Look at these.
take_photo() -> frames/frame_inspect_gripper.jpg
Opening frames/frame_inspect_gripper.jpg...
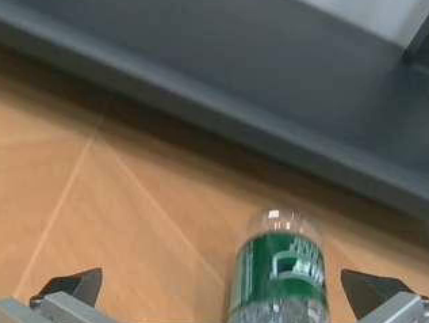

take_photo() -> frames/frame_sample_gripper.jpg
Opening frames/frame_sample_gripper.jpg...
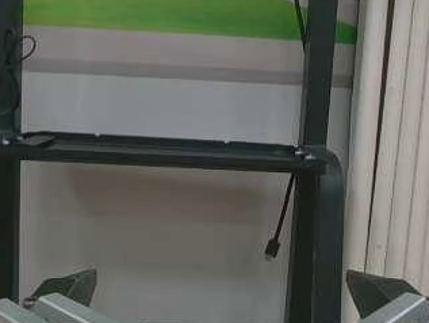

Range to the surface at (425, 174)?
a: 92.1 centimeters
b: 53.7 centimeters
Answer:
a
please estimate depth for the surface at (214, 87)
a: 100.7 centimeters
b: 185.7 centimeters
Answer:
a
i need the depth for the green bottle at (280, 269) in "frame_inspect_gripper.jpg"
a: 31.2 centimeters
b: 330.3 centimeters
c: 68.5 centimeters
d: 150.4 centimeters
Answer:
a
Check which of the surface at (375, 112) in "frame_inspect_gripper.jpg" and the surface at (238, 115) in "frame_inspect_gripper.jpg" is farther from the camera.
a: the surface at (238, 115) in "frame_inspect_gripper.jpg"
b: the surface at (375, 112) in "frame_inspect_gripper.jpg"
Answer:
b
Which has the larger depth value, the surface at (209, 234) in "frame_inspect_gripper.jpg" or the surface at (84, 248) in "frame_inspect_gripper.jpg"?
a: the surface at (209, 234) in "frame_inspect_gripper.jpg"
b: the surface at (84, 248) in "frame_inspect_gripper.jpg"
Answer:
a
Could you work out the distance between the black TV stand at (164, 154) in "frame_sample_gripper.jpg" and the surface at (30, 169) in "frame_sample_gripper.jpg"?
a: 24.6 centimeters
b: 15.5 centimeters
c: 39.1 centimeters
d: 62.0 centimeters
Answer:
c
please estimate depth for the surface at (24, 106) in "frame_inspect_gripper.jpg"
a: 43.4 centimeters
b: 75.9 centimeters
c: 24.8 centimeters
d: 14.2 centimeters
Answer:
a
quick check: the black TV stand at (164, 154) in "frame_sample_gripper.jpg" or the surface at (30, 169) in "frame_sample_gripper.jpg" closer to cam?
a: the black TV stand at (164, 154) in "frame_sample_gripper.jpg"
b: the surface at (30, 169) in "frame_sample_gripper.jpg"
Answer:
a
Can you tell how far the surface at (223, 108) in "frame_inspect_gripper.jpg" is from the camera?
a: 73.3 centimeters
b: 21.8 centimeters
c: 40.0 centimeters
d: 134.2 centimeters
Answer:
c
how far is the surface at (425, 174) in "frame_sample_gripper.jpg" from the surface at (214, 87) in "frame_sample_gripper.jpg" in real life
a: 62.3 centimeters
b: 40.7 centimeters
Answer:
b
